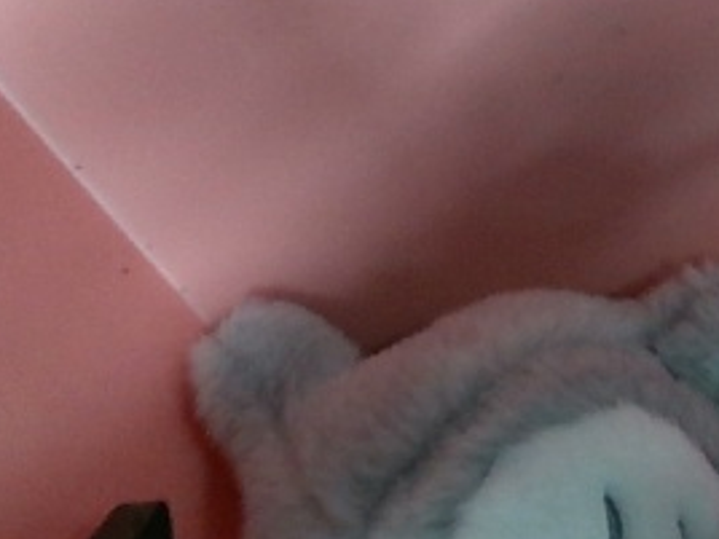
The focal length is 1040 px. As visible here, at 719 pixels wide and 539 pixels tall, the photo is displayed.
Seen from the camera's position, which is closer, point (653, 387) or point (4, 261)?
point (653, 387)

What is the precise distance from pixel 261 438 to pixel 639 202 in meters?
0.077

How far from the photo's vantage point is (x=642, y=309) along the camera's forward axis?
0.553ft

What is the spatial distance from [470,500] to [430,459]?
0.40 inches

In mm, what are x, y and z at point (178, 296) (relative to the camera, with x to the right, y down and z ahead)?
(-33, 4, 204)

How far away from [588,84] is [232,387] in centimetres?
8.5

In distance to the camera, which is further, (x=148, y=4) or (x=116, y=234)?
(x=116, y=234)

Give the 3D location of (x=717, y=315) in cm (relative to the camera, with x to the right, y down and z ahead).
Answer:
(5.9, 0.8, 16.6)

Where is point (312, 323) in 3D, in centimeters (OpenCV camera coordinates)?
(-0.8, 0.9, 19.8)

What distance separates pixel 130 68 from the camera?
18.0 cm

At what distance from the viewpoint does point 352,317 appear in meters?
0.199

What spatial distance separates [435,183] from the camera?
180 millimetres

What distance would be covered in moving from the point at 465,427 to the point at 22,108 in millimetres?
96

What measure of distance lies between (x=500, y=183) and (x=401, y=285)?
0.092 feet

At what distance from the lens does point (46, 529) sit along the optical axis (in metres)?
0.169

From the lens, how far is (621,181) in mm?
173

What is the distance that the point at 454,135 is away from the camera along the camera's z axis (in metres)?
0.175

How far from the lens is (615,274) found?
183mm

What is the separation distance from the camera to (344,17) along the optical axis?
0.550 feet

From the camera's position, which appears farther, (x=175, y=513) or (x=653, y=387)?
(x=175, y=513)

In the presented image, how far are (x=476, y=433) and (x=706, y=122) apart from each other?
2.51 inches
